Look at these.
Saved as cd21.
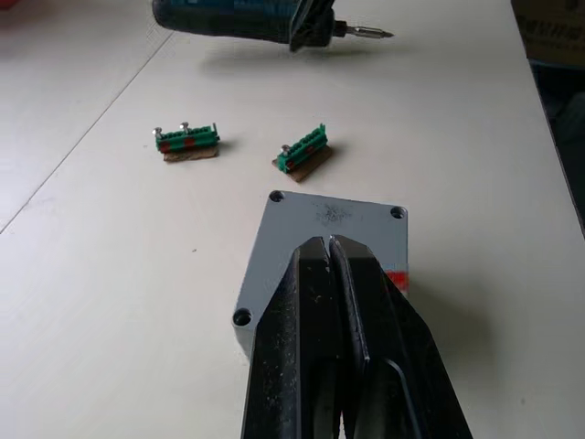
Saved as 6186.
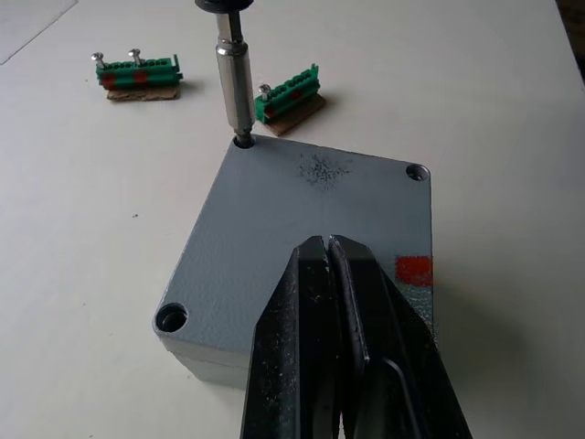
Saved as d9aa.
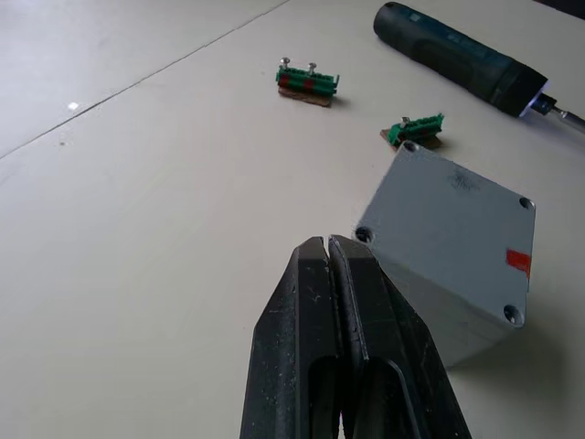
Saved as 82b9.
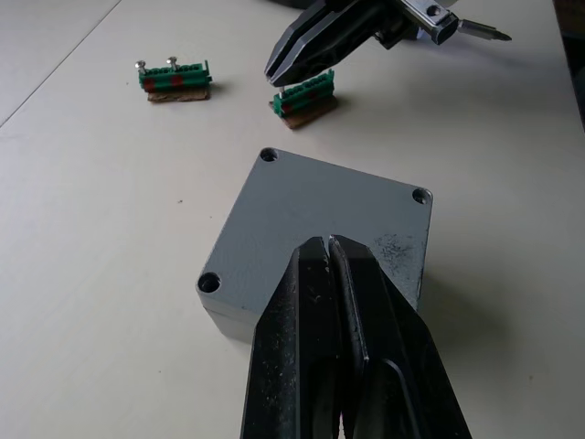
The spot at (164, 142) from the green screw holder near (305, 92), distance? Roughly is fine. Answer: 4 inches
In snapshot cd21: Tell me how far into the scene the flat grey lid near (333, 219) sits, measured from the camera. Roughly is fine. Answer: 7 inches
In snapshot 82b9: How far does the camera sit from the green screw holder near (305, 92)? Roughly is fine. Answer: 9 inches
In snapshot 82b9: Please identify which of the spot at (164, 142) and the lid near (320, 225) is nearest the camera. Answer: The lid near (320, 225)
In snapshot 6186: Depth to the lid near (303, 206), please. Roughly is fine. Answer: 5 inches
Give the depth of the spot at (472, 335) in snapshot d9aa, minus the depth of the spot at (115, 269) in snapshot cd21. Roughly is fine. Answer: -4 inches
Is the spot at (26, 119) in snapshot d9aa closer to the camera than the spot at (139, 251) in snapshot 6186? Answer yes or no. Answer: No
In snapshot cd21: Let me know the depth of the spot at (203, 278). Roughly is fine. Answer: 9 inches
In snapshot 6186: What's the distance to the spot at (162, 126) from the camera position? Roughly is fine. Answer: 8 inches
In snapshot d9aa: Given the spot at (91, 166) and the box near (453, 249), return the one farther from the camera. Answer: The spot at (91, 166)
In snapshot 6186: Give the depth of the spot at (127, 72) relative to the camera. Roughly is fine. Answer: 9 inches
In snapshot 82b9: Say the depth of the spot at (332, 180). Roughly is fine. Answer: 6 inches
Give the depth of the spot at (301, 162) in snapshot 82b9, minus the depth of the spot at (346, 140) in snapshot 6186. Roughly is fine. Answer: -2 inches
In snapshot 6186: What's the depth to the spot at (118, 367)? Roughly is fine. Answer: 5 inches
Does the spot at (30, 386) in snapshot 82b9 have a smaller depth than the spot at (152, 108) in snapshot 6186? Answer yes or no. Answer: Yes
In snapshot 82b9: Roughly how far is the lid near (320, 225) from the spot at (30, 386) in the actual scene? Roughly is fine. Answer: 6 inches
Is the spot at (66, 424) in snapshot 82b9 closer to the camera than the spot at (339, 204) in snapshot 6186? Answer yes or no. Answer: No
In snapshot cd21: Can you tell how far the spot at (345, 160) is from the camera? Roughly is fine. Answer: 11 inches
